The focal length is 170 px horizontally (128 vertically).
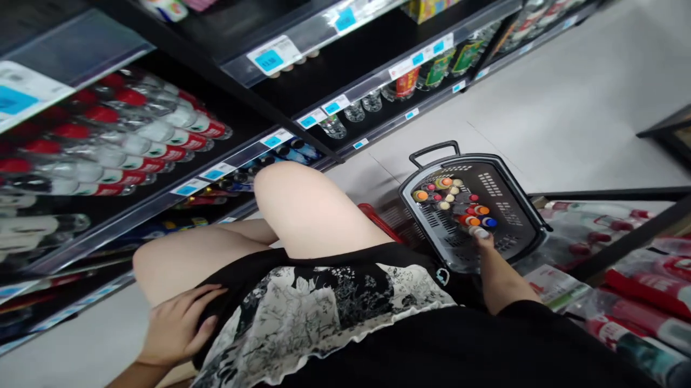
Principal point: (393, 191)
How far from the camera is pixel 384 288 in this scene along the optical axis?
264mm

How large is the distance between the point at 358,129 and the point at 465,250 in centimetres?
86.5

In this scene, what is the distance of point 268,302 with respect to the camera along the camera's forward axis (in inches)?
10.42

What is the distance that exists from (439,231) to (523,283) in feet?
1.78

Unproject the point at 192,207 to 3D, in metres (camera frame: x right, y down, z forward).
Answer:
(-0.890, 0.091, 0.759)

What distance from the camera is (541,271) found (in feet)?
1.43

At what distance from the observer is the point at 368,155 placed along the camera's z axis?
3.071 ft

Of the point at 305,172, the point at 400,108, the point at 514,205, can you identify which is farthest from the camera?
the point at 400,108

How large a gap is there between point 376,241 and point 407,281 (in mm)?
111

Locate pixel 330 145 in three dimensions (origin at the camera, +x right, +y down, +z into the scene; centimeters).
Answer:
(-29.9, -29.4, 81.8)

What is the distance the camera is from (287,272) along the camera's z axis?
30.3cm

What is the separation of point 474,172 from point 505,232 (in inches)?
13.92

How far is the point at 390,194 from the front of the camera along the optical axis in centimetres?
91.4

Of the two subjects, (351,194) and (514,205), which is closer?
(514,205)

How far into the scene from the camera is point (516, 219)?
64.1cm

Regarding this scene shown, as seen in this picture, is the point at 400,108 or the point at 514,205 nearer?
the point at 514,205

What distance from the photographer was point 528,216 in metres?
0.57

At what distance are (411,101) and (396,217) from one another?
2.532 feet

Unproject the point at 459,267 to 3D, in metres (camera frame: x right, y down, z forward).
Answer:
(0.215, 0.327, 0.558)

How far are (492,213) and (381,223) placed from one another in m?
0.48

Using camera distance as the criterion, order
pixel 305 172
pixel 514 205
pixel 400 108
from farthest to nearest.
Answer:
pixel 400 108 → pixel 514 205 → pixel 305 172

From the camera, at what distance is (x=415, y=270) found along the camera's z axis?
0.33 meters
